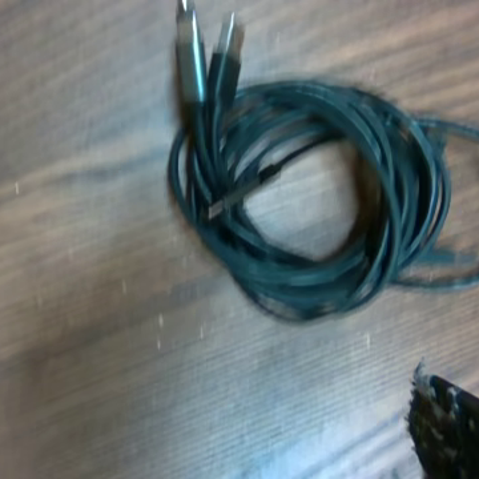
in the cam frame, jaws up or down toward the small plug at [189, 37]
(A) up
(B) down
A
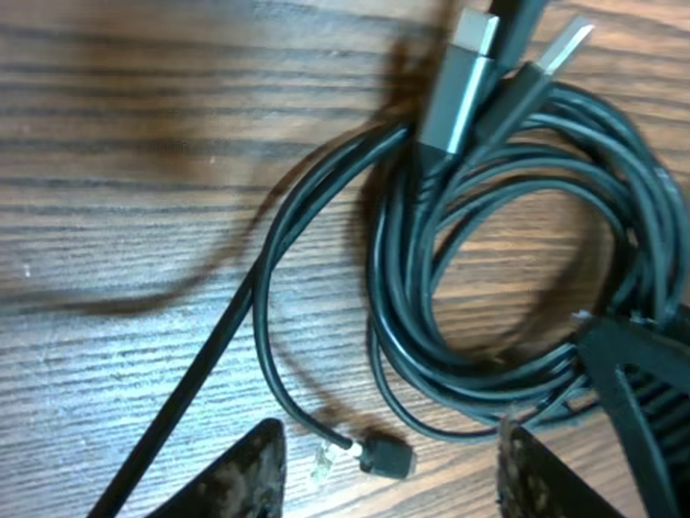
in the cam frame, jaws up or down toward the small plug at [386, 459]
(A) up
(B) down
B
